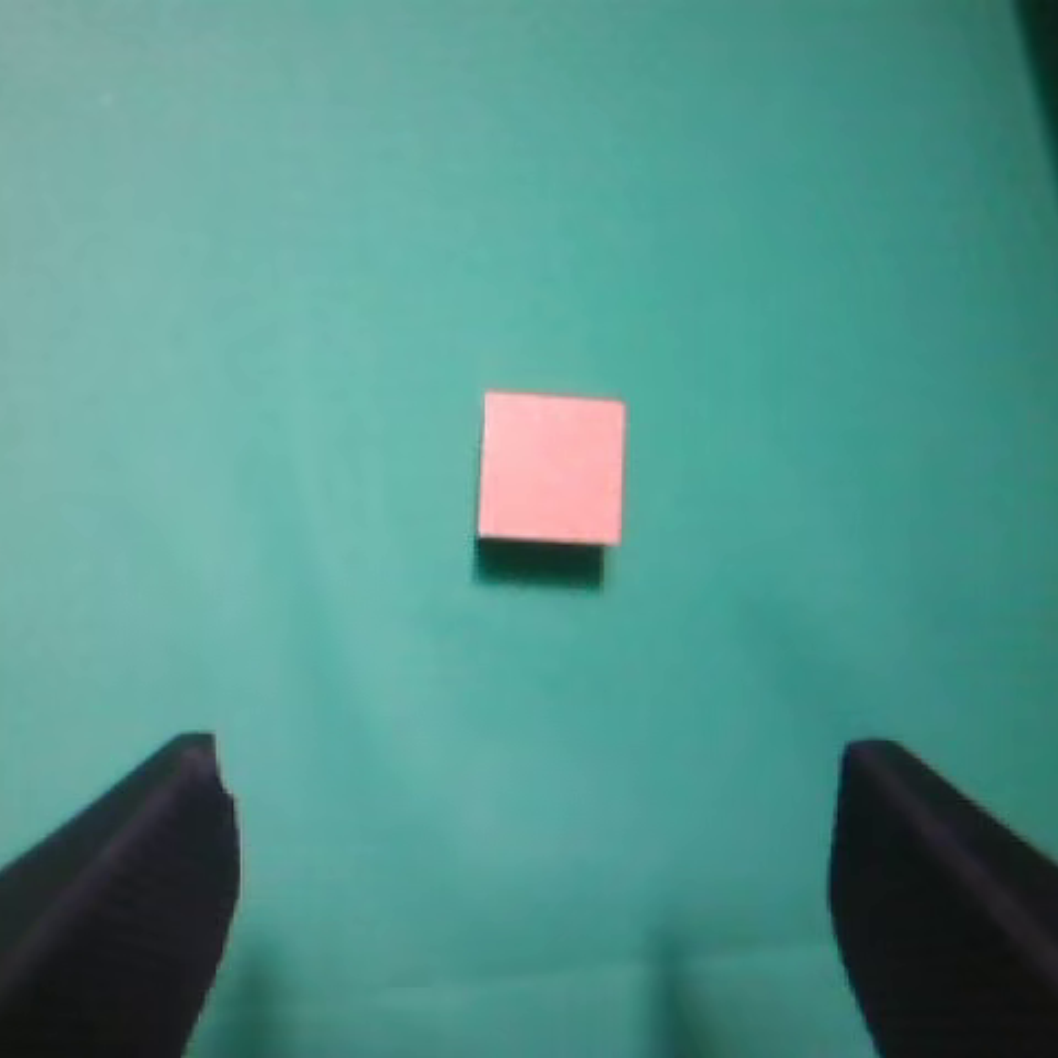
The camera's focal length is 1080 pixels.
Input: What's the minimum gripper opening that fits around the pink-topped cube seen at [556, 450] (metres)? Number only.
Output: 0.031
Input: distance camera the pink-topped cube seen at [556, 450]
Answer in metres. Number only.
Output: 0.239
